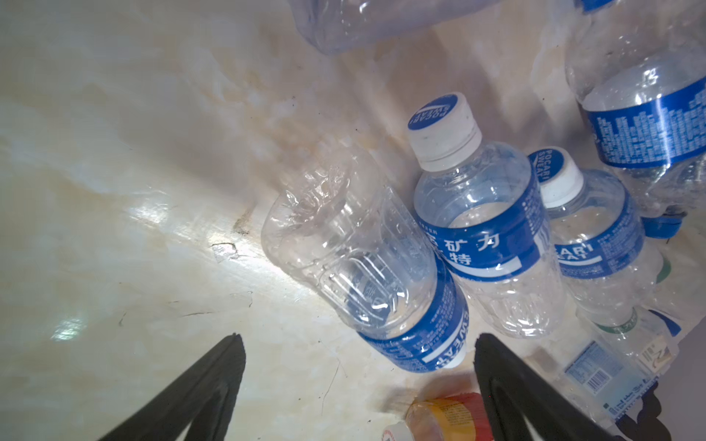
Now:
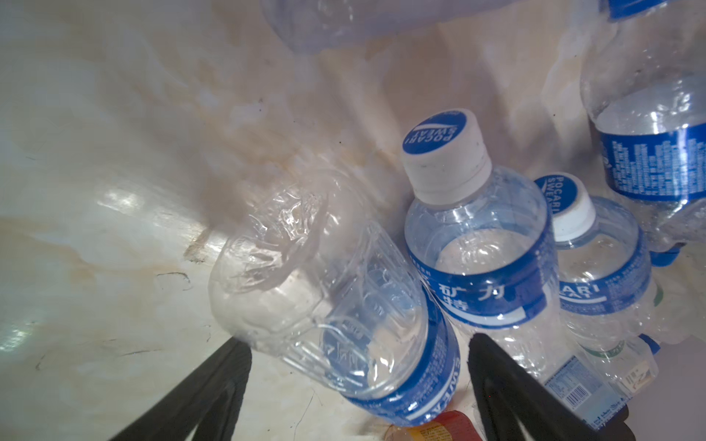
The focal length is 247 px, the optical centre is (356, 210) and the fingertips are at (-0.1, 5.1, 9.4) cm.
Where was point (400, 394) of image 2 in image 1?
[416, 332]
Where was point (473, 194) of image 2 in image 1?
[467, 159]
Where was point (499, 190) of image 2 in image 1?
[493, 160]
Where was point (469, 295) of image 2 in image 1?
[470, 246]
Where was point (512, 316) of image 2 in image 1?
[509, 266]
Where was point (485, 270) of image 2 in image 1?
[480, 221]
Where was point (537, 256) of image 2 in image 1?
[524, 207]
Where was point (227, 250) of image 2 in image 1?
[272, 216]
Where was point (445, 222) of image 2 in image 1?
[447, 188]
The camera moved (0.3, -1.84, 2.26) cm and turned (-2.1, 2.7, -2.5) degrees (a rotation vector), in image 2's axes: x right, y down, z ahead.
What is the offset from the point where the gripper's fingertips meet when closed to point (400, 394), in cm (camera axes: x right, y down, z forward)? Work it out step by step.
Match in image 1: (416, 332)
Lens distortion: small
Without the rotation = (416, 332) rotated by (2.1, -2.7, 2.5) degrees = (398, 322)
Parallax in y = 322 - 394 = -72 px
Pixels from centre = 322 - 210 = 112 px
Depth = (focal length * move down - pixels from centre * move ahead) / parallax = (247 * (-1.84) - 112 * 2.26) / (-72) = (-454.48 - 253.12) / (-72) = -707.6 / (-72) = 9.8 cm
Right of the camera: about 1.7 cm
Down from the camera: about 6.9 cm
Offset = (right, down, depth) - fingertips = (1.7, 6.9, 9.8) - (-0.1, 5.1, 9.4) = (1.8, 1.8, 0.4) cm
Between the fingers? maybe
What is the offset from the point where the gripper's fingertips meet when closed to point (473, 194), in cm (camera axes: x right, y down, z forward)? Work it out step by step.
Match in image 1: (467, 159)
Lens distortion: small, but non-square pixels can throw off triangulation
Depth: about 9.3 cm
Right of the camera = (x - centre x) * depth / focal length = (473 - 356) * 9.3 / 247 = 4.4 cm
Down from the camera = (y - centre y) * depth / focal length = (194 - 210) * 9.3 / 247 = -0.6 cm
Offset = (right, down, depth) - fingertips = (4.4, -0.6, 9.3) - (-0.1, 5.1, 9.4) = (4.5, -5.7, -0.1) cm
Between the fingers? no
